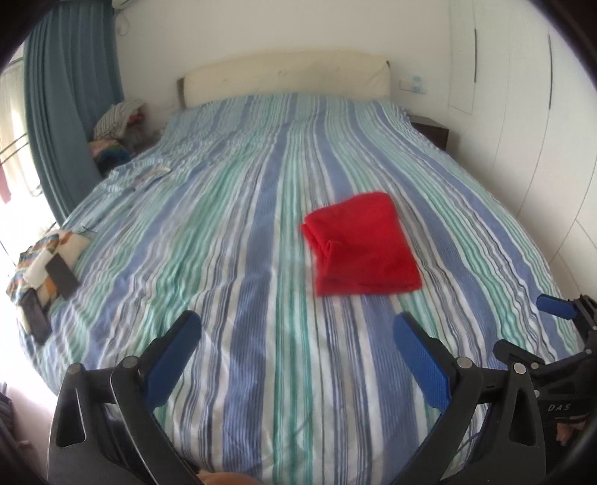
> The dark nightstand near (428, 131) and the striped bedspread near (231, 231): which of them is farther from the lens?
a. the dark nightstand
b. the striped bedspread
a
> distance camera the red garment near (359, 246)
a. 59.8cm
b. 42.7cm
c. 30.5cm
b
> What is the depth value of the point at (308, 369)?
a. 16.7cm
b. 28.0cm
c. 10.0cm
b
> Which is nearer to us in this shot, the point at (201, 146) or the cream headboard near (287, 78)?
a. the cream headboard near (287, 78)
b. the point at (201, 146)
b
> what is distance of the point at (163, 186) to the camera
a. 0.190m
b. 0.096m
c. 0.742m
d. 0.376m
c
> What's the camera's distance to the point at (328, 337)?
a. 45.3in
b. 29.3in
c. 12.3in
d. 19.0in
c
